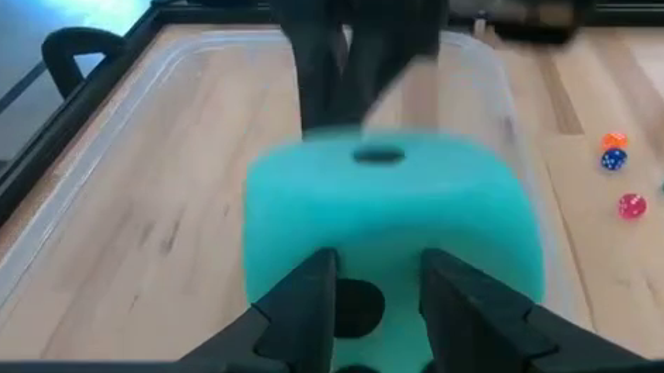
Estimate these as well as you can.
[request] In this photo, does pixel 21,33 lie less than 43 in from the point the shot was taken from? (Y/N)
[reply] N
[request] Could you check which is nearer to the camera, pixel 140,47 or pixel 20,254?
[reply] Pixel 20,254
[request] How far is it from pixel 140,47 over to pixel 406,369?
[reply] 21.9 in
